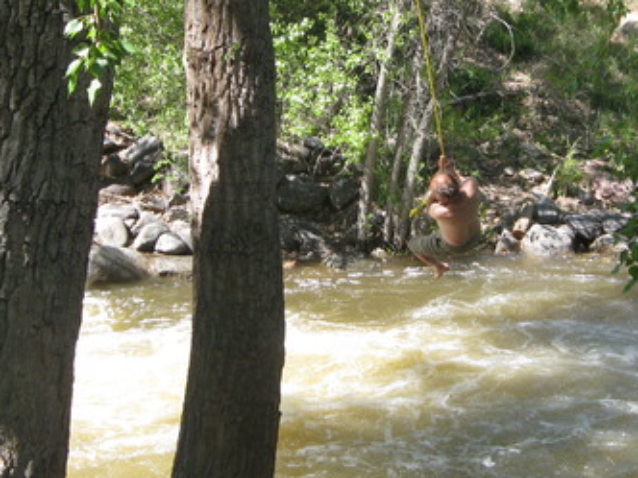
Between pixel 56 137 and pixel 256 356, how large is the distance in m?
1.14

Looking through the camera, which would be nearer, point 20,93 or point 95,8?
point 95,8

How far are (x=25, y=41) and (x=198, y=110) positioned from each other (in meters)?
0.69

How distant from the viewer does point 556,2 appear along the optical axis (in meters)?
19.6

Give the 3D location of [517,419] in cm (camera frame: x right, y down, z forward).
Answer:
(178, 161, 985)

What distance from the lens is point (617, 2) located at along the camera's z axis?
6987 millimetres

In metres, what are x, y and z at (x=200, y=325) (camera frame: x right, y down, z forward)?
(-0.46, 0.33, 4.35)

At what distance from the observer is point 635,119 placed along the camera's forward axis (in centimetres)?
2002

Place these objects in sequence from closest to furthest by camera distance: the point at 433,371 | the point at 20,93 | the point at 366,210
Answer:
1. the point at 20,93
2. the point at 433,371
3. the point at 366,210

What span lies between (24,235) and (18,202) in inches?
5.0

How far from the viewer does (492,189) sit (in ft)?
63.2

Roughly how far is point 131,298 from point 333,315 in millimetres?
2577

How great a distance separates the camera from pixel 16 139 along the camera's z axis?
13.9ft

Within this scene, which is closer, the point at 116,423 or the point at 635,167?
the point at 635,167

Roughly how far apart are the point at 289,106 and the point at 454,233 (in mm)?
8282

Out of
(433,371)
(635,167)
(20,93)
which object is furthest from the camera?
(433,371)

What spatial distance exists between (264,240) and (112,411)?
608cm

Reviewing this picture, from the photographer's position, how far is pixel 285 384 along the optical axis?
427 inches

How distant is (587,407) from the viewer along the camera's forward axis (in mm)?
10084

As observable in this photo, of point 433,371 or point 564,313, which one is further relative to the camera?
point 564,313

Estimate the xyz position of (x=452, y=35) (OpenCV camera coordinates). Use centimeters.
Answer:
(180, -274, 1466)

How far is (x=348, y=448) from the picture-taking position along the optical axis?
30.0 ft

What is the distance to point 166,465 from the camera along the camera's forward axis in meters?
8.75
